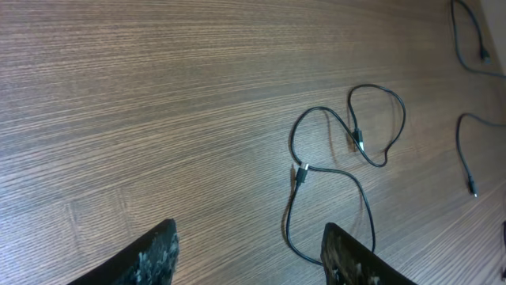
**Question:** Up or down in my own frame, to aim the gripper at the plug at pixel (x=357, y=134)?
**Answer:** down

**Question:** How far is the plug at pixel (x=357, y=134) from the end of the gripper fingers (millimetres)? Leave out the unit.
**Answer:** 299

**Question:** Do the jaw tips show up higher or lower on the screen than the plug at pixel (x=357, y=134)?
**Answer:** lower

